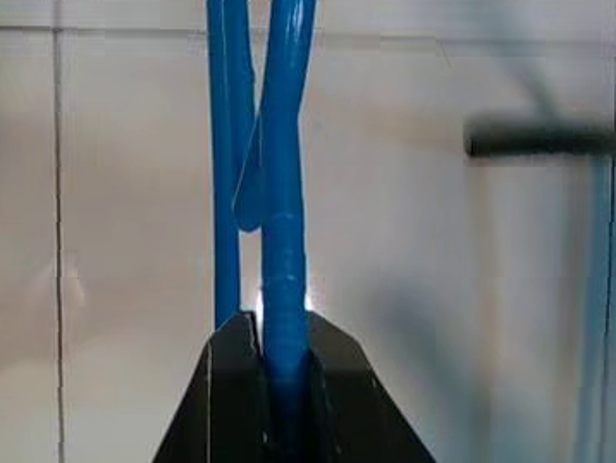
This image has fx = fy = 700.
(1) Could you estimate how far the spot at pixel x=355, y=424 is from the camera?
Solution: Approximately 0.076 meters.
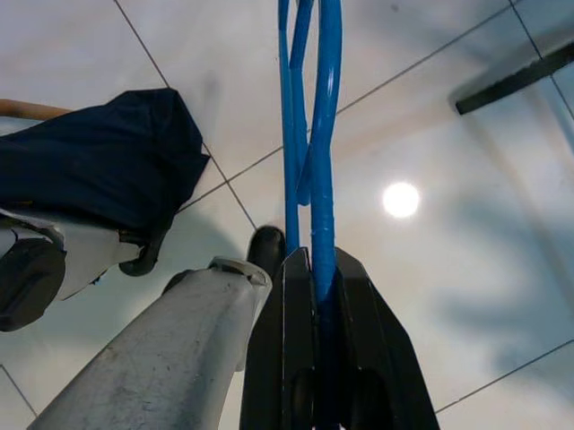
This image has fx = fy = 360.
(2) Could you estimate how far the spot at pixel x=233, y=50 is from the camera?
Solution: Approximately 0.665 meters.
